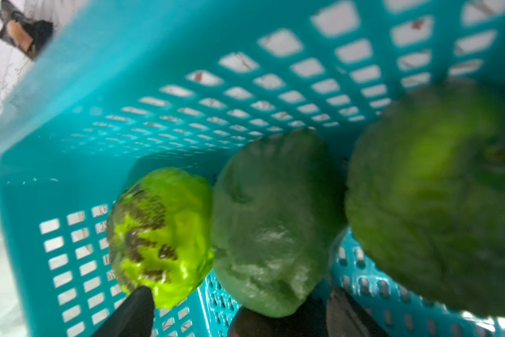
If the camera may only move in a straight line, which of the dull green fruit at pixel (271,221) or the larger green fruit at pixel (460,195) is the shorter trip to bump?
the larger green fruit

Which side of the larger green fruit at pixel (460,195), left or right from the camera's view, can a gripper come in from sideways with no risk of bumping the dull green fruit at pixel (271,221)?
right

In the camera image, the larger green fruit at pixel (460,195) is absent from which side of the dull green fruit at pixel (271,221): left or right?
left

